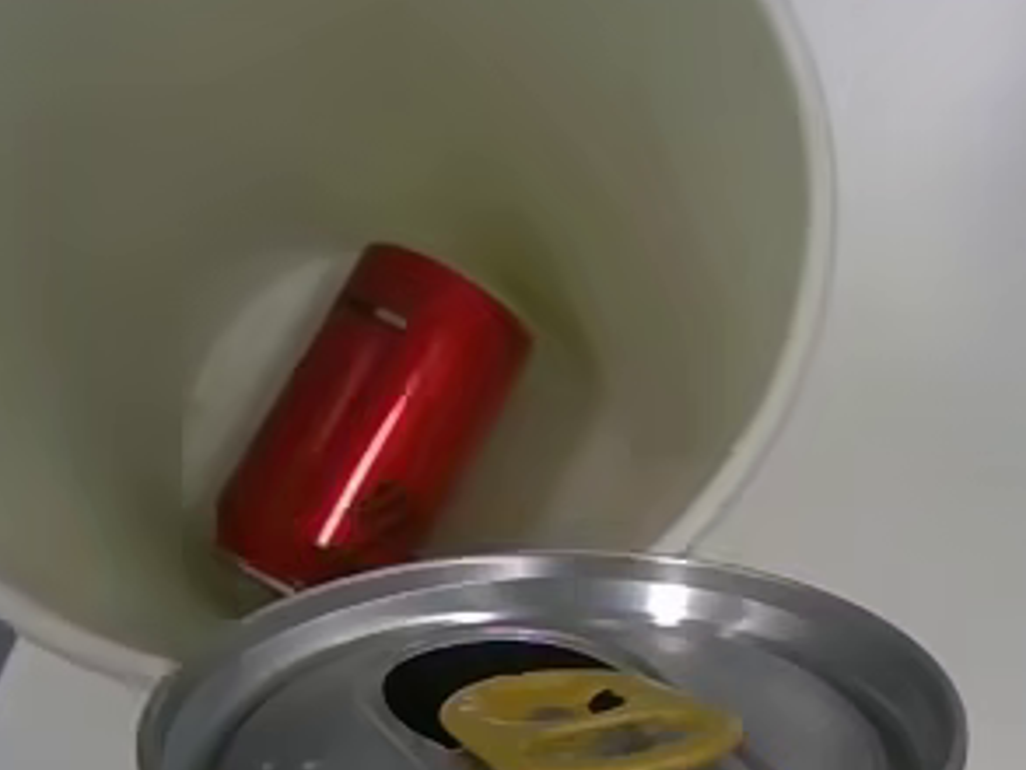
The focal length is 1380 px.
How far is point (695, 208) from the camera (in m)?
0.353
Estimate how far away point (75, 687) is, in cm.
48.6
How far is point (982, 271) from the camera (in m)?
0.532
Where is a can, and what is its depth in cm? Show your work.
Position in the image: (362, 449)
Edge pixels: (280, 587), (463, 276)
Size in pixels = sqrt((463 - 280)**2 + (587 - 276)**2) = 361 px
Physical size ~ 11.3 cm
Depth = focal length * physical size / size in pixels = 1380 * 11.3 / 361 = 43.2 cm
